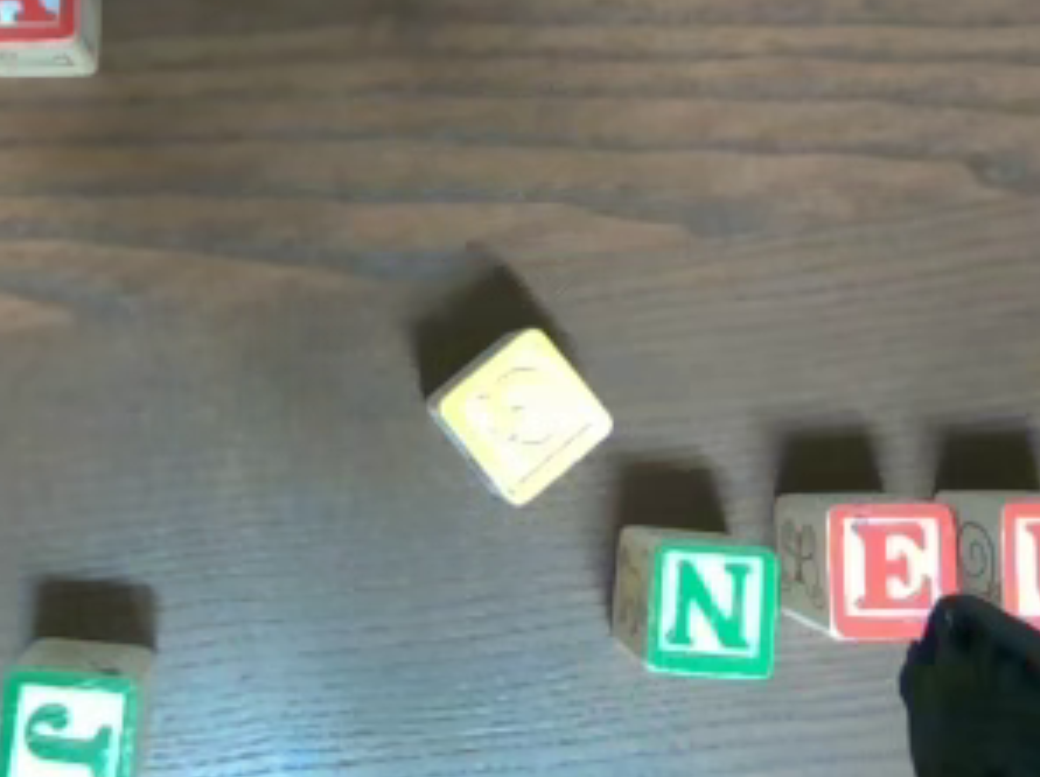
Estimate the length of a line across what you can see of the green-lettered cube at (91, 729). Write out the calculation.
True size ≈ 3.0 cm
Edges: (2, 722), (142, 734)
Apparent size = √((142 − 2)² + (734 − 722)²) = 141 px
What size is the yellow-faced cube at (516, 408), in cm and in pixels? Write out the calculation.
True size ≈ 3.2 cm
Edges: (478, 361), (566, 470)
Apparent size = √((566 − 478)² + (470 − 361)²) = 140 px
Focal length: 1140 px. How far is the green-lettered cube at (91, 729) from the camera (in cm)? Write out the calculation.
Distance from the camera = focal length × true size / apparent size = 1140 × 3.0 / 141 = 24.3 cm
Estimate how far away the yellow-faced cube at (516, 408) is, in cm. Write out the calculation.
Distance from the camera = focal length × true size / apparent size = 1140 × 3.2 / 140 = 26.1 cm
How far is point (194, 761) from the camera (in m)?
0.278
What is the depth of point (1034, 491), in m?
0.295
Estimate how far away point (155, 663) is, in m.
0.279
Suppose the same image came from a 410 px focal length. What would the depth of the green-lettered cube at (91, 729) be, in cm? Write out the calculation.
Distance from the camera = focal length × true size / apparent size = 410 × 3.0 / 141 = 8.7 cm
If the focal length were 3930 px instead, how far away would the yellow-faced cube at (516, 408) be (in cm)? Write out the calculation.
Distance from the camera = focal length × true size / apparent size = 3930 × 3.2 / 140 = 89.8 cm
